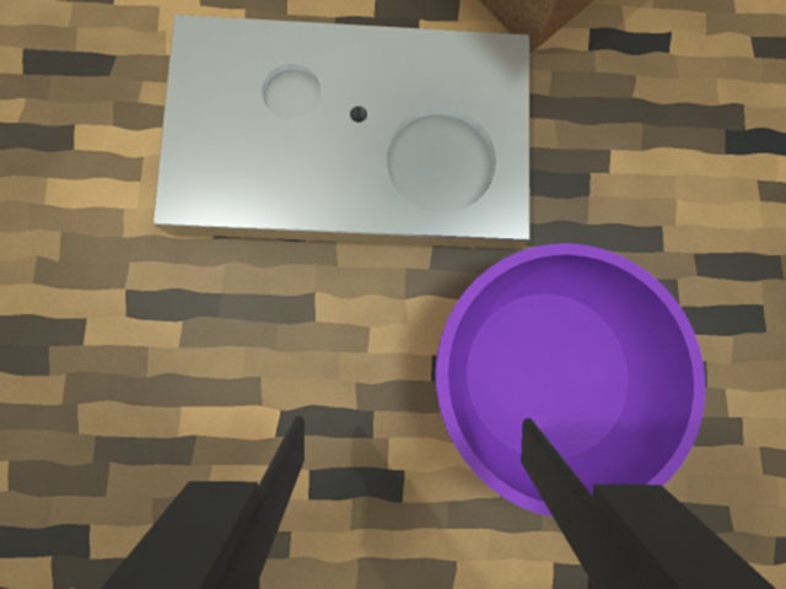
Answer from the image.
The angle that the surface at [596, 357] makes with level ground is 0°.
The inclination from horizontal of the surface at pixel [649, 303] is 80°.
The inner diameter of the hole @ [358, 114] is 0.007 m.
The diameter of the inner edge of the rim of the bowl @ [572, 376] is 0.083 m.
